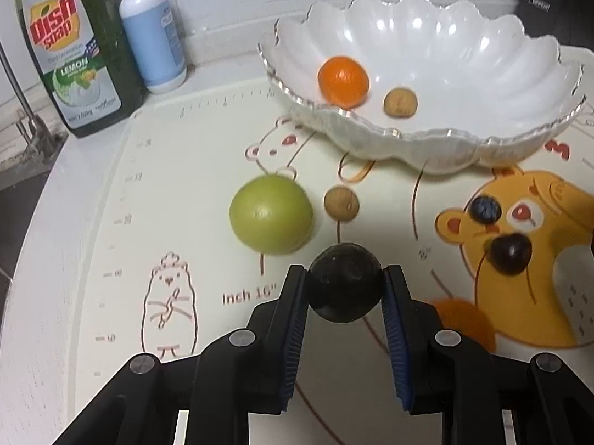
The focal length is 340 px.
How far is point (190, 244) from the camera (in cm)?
21.2
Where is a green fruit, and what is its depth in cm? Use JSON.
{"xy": [272, 221], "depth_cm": 17.8}
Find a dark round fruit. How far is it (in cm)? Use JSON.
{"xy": [346, 290], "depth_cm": 10.9}
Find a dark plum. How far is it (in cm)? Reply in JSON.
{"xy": [510, 253], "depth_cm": 17.4}
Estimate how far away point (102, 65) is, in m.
0.275
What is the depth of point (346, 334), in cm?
17.0
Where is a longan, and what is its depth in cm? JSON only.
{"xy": [401, 102], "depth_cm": 26.7}
